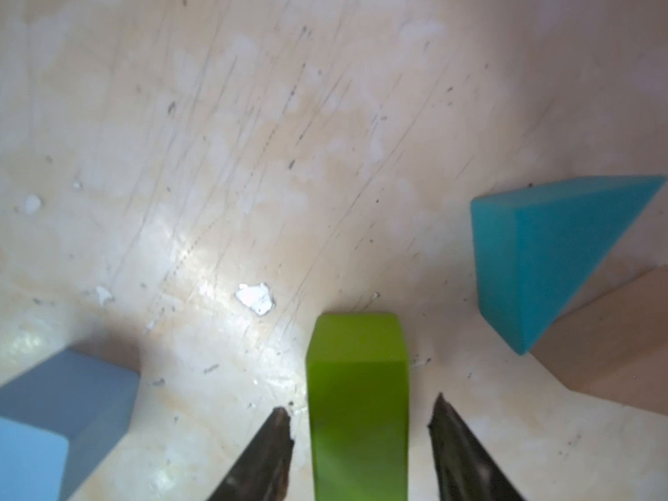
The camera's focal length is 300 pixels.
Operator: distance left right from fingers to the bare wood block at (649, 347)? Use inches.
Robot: 3.4 in right, approximately.
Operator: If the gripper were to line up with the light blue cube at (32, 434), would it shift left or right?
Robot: Left, that's it.
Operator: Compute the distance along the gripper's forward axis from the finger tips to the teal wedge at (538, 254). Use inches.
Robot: Roughly 0.4 in.
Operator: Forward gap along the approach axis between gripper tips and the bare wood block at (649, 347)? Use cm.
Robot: Around 0.7 cm forward.
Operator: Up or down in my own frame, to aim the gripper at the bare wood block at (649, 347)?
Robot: Shift up.
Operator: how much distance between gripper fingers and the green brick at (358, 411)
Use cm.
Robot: Around 1.1 cm, I'd say.
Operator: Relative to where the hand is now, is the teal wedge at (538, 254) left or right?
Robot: Right!
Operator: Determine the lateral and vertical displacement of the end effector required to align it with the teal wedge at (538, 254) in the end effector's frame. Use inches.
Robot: Shift 1.9 in right and 2.0 in up.
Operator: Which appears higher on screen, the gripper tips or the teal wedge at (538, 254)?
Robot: The teal wedge at (538, 254) is higher in the camera image.
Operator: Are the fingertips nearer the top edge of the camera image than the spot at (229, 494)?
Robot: Yes.
